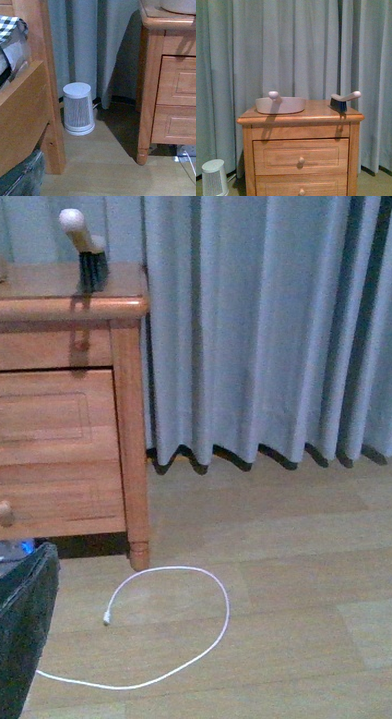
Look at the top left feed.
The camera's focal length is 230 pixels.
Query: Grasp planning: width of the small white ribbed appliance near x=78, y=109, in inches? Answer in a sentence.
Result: The width of the small white ribbed appliance near x=78, y=109 is 4.9 in.
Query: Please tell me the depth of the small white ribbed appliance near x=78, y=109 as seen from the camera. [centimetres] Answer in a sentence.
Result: The depth of the small white ribbed appliance near x=78, y=109 is 94.5 cm.
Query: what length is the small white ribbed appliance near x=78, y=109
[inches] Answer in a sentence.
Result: The true length of the small white ribbed appliance near x=78, y=109, not its pixel size, is 8.9 in.
